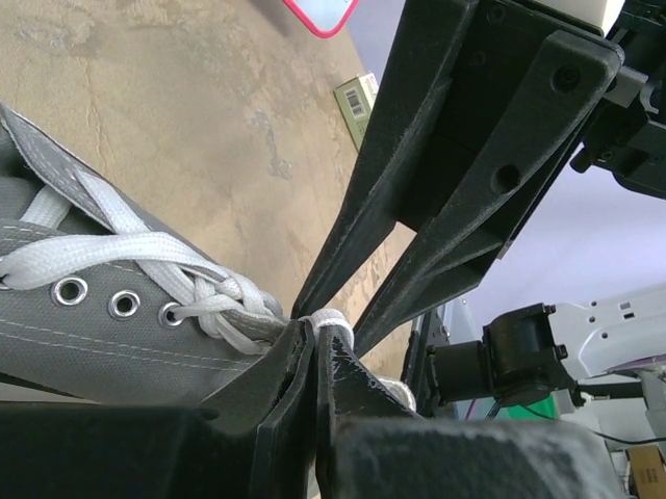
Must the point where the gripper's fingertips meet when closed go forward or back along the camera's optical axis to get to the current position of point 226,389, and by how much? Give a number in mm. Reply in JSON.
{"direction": "back", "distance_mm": 61}

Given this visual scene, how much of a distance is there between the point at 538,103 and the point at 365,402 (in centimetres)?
10.5

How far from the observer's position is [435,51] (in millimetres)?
144

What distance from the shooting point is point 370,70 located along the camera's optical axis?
2.101ft

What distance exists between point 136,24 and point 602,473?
0.935 feet

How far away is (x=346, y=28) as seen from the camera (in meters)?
0.606

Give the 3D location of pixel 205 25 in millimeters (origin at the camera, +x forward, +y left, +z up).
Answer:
(304, 86, 152)

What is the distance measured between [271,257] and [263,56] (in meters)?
0.178

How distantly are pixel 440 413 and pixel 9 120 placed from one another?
461mm

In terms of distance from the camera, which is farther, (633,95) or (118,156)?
(118,156)

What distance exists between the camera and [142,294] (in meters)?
0.135

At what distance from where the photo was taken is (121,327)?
0.434ft

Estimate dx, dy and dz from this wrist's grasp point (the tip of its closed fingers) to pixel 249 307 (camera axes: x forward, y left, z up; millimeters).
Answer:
(4, 23, 7)

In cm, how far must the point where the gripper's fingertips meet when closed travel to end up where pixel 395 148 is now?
6.7

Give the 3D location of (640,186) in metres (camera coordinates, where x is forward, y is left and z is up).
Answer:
(0.225, -0.158, 0.032)

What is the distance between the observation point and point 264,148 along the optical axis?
331mm

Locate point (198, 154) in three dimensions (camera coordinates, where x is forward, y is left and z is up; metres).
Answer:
(0.263, 0.079, 0.056)

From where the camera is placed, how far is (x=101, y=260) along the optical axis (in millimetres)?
120

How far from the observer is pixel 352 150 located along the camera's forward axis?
0.501 meters

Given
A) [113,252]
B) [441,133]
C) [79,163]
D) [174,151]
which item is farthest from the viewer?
[174,151]

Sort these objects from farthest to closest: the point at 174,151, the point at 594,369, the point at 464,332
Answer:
the point at 464,332
the point at 594,369
the point at 174,151

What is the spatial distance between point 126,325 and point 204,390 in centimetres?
3.6

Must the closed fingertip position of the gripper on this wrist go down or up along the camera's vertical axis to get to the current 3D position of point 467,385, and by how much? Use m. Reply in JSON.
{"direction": "down", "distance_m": 0.118}

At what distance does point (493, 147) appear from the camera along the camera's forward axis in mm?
140

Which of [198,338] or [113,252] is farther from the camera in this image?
[198,338]

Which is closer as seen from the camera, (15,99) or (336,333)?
(336,333)

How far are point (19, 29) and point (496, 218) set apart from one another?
0.678 ft
